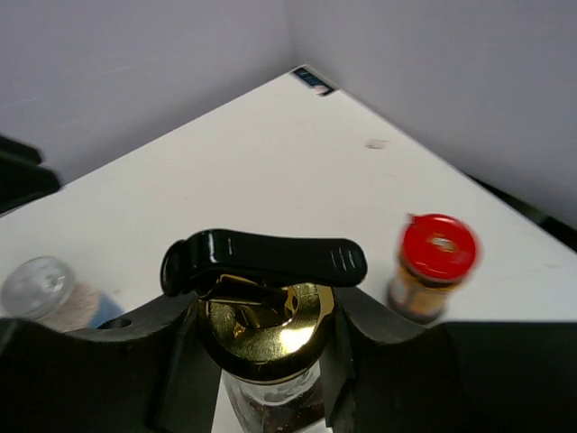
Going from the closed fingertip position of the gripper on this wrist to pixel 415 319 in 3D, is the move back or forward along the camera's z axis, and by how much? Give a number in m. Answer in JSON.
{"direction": "forward", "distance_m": 0.229}

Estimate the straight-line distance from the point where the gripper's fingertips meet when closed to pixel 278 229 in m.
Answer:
0.344

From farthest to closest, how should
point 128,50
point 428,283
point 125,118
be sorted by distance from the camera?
point 125,118
point 128,50
point 428,283

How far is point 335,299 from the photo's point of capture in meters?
0.096

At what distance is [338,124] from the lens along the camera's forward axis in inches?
23.79

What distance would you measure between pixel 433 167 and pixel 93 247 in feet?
1.691

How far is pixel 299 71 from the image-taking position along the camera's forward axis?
706 millimetres

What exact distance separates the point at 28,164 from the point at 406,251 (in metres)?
0.281

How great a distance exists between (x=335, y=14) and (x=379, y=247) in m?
0.392

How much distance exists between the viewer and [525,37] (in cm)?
37.8

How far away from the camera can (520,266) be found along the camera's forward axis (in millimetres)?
423

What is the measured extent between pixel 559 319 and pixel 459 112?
0.291 meters

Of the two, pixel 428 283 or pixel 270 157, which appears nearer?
pixel 428 283

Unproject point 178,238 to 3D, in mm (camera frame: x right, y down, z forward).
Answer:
(-158, 24, 505)

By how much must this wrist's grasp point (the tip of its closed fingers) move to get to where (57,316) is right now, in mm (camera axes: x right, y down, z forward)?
(-199, 67, 161)

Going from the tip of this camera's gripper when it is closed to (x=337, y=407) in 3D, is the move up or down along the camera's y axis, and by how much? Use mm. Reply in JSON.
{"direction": "down", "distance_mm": 28}

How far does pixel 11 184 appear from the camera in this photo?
0.675ft

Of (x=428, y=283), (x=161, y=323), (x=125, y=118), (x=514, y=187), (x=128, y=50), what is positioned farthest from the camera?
(x=125, y=118)

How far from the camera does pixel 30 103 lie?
1.691ft

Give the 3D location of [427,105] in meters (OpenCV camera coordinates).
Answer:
(0.210, -0.177, 0.530)

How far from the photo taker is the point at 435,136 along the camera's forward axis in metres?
0.550

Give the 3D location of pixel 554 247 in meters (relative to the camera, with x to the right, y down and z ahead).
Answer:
(0.330, 0.032, 0.432)

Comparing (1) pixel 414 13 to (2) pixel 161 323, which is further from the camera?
(1) pixel 414 13

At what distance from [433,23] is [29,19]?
1.730 feet

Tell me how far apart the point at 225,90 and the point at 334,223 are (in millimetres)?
381

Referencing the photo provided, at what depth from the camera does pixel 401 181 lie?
51.8 cm

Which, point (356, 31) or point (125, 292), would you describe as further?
point (356, 31)
